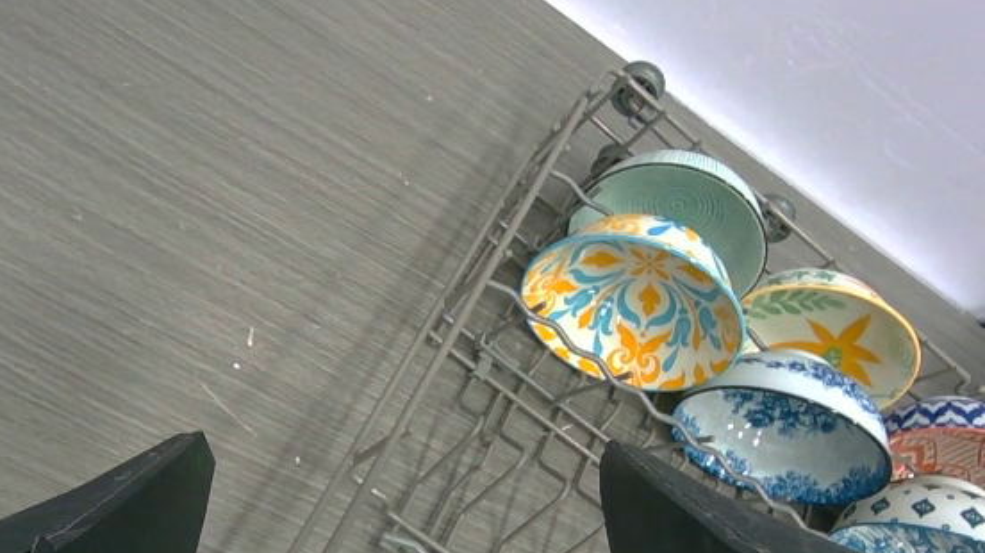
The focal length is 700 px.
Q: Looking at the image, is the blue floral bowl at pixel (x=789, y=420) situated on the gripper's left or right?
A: right
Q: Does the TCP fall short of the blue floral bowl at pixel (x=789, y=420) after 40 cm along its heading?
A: nope
